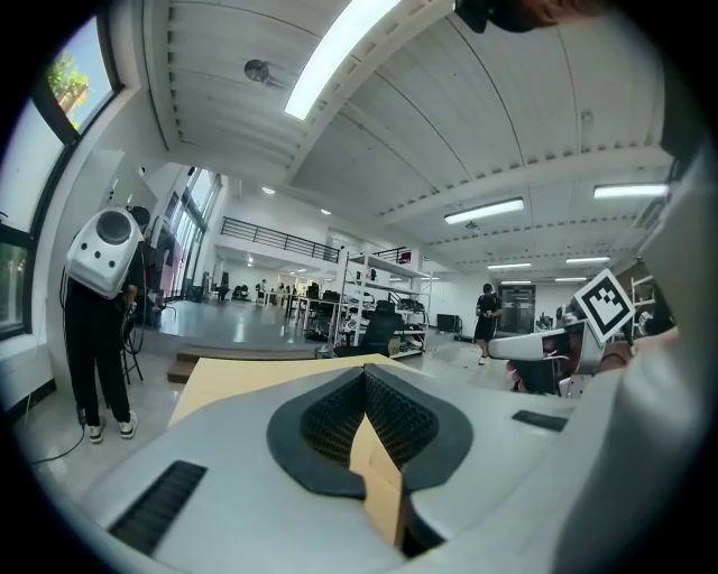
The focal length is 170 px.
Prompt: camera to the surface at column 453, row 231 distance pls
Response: It's about 337.3cm away.

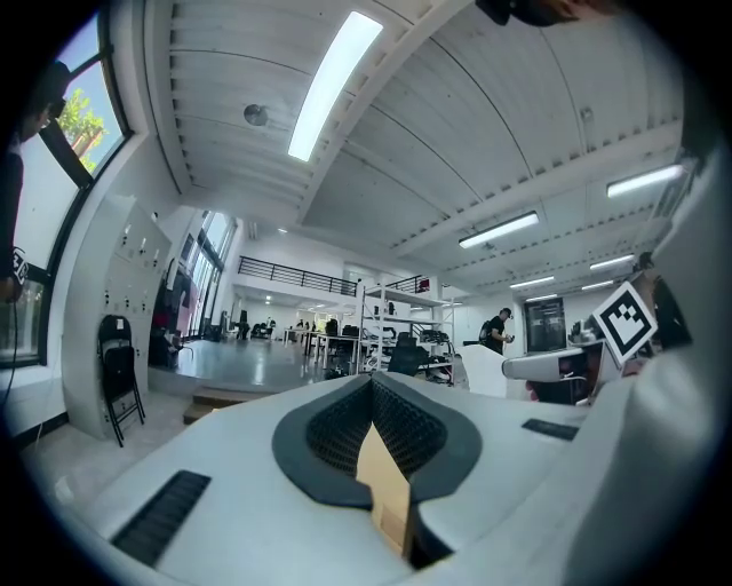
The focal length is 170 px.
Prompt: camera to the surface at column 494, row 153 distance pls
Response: It's about 122.6cm away.

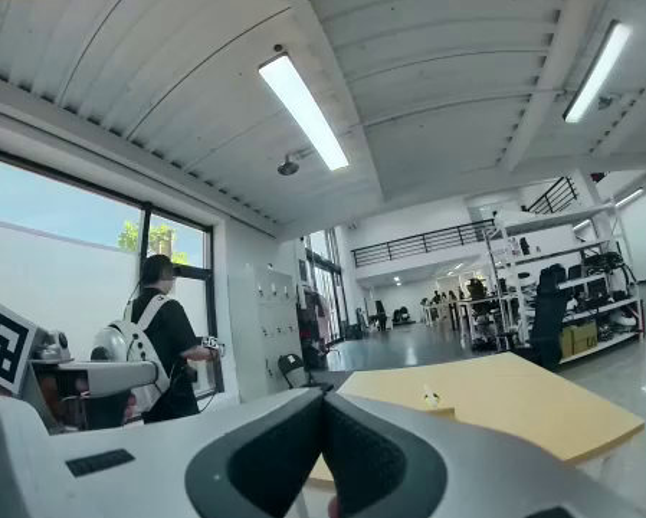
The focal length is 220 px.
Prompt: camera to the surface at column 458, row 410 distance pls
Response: It's about 57.4cm away.

